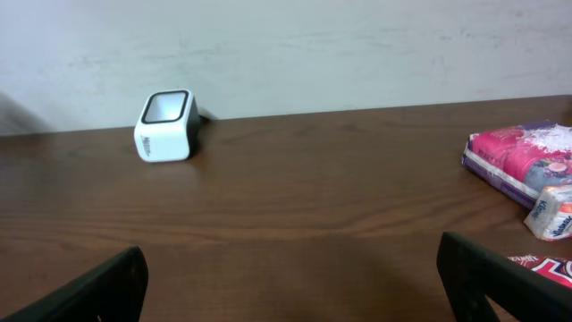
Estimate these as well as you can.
**Question:** Is the small pale packet at (549, 219) on the left or right of the gripper as seen in the photo?
**Answer:** It's right for the small pale packet at (549, 219).

**Question:** Is the white barcode scanner at (170, 120) on the left or right of the gripper as seen in the photo?
**Answer:** It's left for the white barcode scanner at (170, 120).

**Question:** I need the approach-axis distance from the fingertips to the white barcode scanner at (170, 120). Answer in inches. Roughly is fine.
**Answer:** 15 inches forward.

**Question:** Forward distance along the gripper's pointing direction, fingertips to the small pale packet at (549, 219) in inches? Roughly is fine.
**Answer:** 6 inches from the fingertips.

